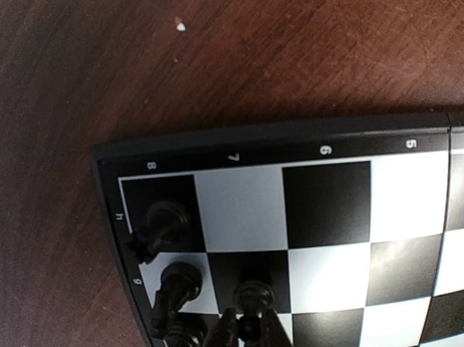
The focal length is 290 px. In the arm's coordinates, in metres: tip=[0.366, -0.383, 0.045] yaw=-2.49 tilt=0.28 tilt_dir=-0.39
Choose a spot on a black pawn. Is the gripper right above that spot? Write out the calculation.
Black pawn: pixel (255, 295)
Where the gripper would land: (249, 321)
Offset right in the image ≈ 0.000 m
Offset up in the image ≈ 0.004 m
Image right, in the arm's axes = (cos(yaw), sin(yaw)) = (cos(-2.49), sin(-2.49)) = (-0.795, -0.606)
Image up, in the arm's axes = (-sin(yaw), cos(yaw)) = (0.606, -0.795)
Move = offset right × image right + offset up × image up = 0.000 × (-0.795, -0.606) + 0.004 × (0.606, -0.795) = (0.002, -0.003) m
Target = tip + move = (0.366, -0.383) + (0.002, -0.003) = (0.368, -0.386) m
Length of the move = √(0.002² + (-0.003)²) = 0.004 m
Lined up (within 0.02 m)? 0.004 < 0.02, so yes
